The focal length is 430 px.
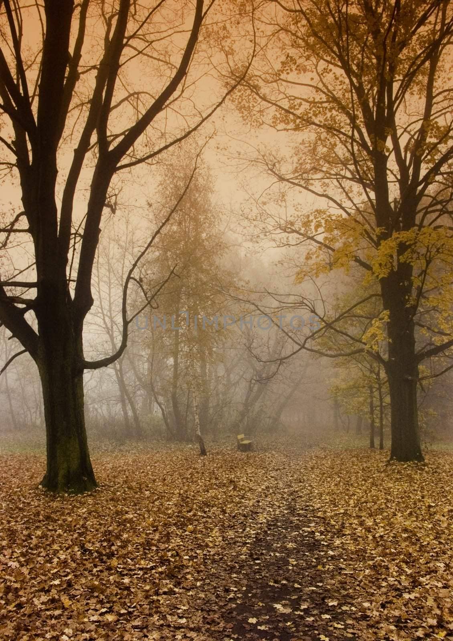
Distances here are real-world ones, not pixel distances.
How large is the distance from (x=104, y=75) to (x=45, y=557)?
321 inches

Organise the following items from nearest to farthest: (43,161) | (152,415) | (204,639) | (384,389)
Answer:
(204,639)
(43,161)
(384,389)
(152,415)

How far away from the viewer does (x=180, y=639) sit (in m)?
3.62

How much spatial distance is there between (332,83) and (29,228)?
893cm

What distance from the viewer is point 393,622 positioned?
12.4 ft

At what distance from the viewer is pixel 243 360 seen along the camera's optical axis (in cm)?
2812

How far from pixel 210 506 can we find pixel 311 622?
3.86 metres

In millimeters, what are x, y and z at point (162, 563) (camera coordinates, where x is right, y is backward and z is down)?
(-755, -5070, 2870)

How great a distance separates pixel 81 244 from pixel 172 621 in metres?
6.67

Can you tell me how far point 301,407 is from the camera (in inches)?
1521

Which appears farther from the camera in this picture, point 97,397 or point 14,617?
point 97,397

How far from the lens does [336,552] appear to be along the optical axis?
549cm

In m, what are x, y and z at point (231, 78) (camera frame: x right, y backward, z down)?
(0.12, -10.63, -5.99)

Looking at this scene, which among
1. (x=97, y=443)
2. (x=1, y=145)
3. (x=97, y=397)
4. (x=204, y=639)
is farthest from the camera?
(x=97, y=397)

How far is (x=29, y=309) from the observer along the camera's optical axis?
7914mm

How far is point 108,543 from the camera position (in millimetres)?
5469

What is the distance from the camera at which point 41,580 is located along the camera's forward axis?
4.38m

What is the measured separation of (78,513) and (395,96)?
37.7 feet

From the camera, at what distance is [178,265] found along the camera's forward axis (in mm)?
19781

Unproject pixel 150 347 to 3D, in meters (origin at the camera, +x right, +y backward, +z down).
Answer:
(-3.73, -21.00, 1.32)

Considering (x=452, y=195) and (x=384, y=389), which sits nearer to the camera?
(x=452, y=195)

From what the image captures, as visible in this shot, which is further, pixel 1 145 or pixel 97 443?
pixel 97 443

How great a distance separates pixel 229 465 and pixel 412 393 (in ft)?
18.3
